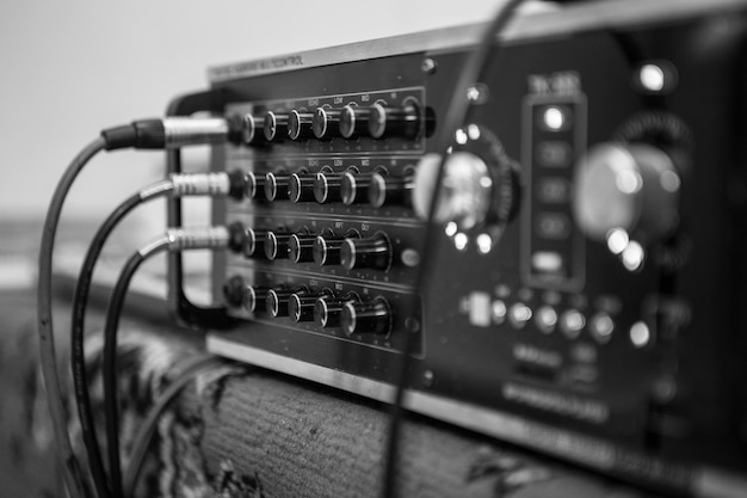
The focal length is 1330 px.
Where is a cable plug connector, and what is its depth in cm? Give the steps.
Position in the image: (166, 133)
Endpoints: (103, 137), (228, 128)
Size in pixels = √((228 − 103)² + (137 − 128)²) = 125 px
Real size ≈ 5.2 cm
Depth = focal length × real size ÷ size in pixels = 1330 × 5.2 ÷ 125 = 55.3 cm
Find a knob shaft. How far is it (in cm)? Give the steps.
Position in the image: (366, 317)
Endpoints: (340, 318), (391, 317)
Size in pixels = √((391 − 340)² + (318 − 317)²) = 51 px
Real size ≈ 1.7 cm
Depth = focal length × real size ÷ size in pixels = 1330 × 1.7 ÷ 51 = 44.3 cm
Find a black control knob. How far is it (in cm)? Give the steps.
Position in the image: (366, 252)
Endpoints: (340, 254), (391, 251)
Size in pixels = √((391 − 340)² + (254 − 251)²) = 51 px
Real size ≈ 1.7 cm
Depth = focal length × real size ÷ size in pixels = 1330 × 1.7 ÷ 51 = 44.3 cm
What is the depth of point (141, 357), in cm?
59.0
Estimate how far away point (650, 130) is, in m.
0.362
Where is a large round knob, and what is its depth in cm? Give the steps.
Position in the image: (467, 186)
Endpoints: (413, 190), (518, 183)
Size in pixels = √((518 − 413)² + (190 − 183)²) = 105 px
Real size ≈ 3.2 cm
Depth = focal length × real size ÷ size in pixels = 1330 × 3.2 ÷ 105 = 40.5 cm
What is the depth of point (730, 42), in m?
0.345
